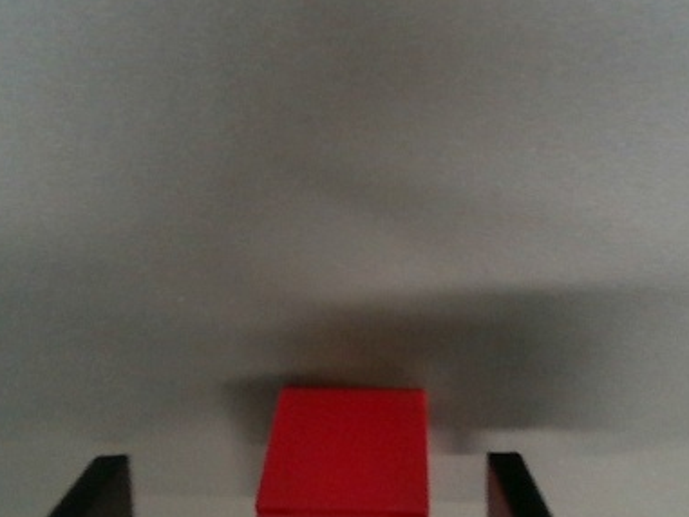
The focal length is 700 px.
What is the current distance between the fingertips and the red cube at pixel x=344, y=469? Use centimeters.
2.3 centimeters
